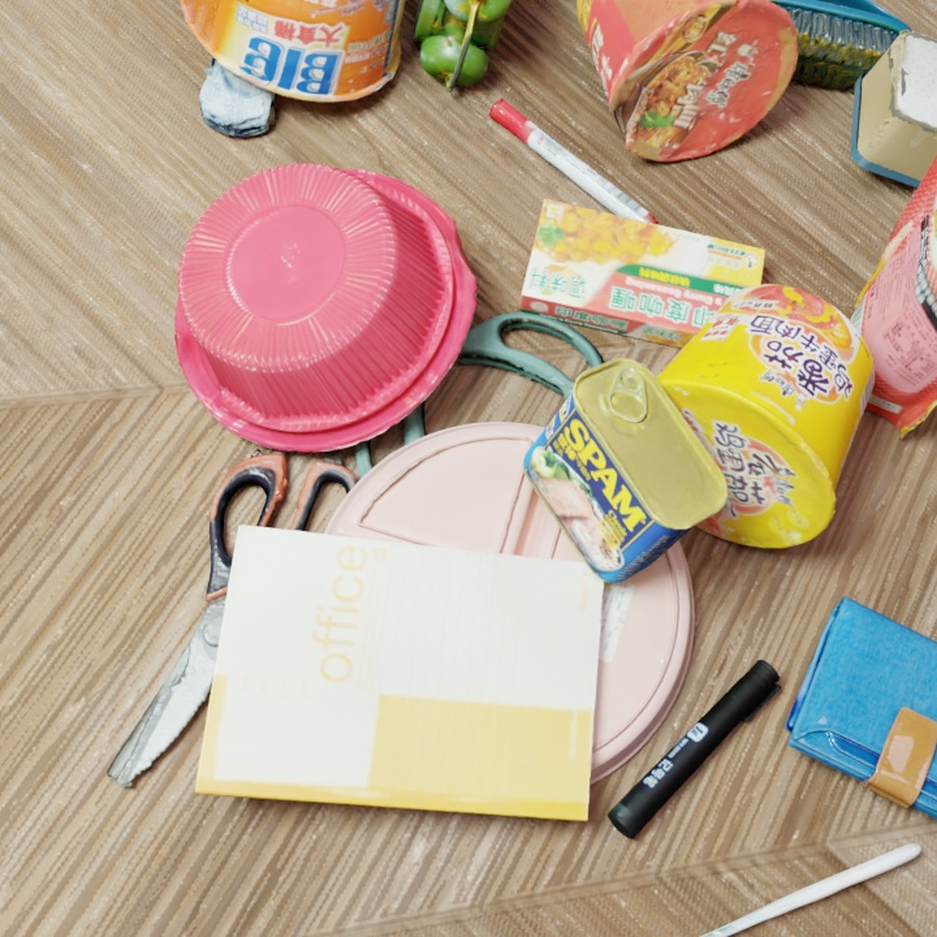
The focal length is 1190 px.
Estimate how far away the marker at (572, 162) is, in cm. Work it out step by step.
Edges: (492, 105), (644, 221)
True span parallel to the image plane ≈ 13.4 cm
Apparent span = √((644 - 492)² + (221 - 105)²) = 191 px
Depth = focal length × true span / apparent span = 1190 × 13.4 / 191 = 83.5 cm
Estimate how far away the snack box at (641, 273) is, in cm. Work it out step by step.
Edges: (536, 230), (762, 283)
True span parallel to the image plane ≈ 15.6 cm
Apparent span = √((762 - 536)² + (283 - 230)²) = 232 px
Depth = focal length × true span / apparent span = 1190 × 15.6 / 232 = 80.0 cm
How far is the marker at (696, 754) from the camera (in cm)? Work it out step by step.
Edges: (774, 668), (616, 829)
True span parallel to the image plane ≈ 13.1 cm
Apparent span = √((774 - 616)² + (829 - 668)²) = 226 px
Depth = focal length × true span / apparent span = 1190 × 13.1 / 226 = 69.0 cm
